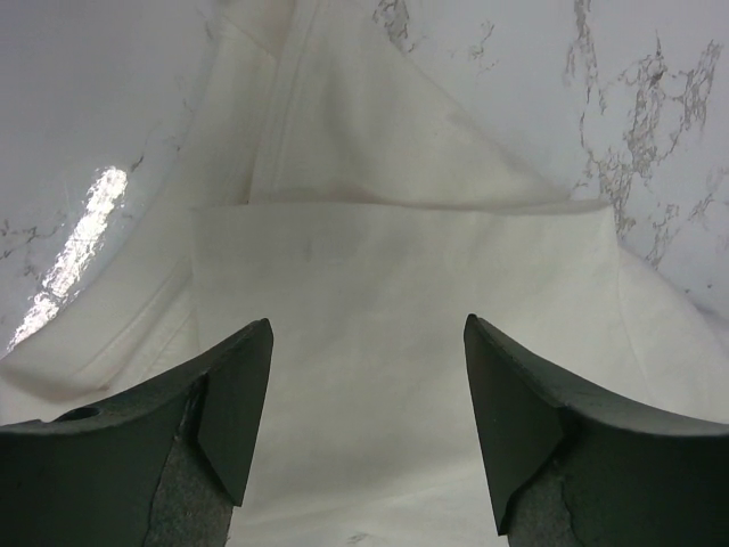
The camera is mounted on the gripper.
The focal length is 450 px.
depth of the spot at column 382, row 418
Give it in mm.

209 mm

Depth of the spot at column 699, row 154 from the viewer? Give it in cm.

27 cm

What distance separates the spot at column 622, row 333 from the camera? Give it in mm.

239 mm

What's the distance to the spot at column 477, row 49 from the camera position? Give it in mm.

201 mm

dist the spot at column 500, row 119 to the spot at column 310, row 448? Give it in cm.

18 cm

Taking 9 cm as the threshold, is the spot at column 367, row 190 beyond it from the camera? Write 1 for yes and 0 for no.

1

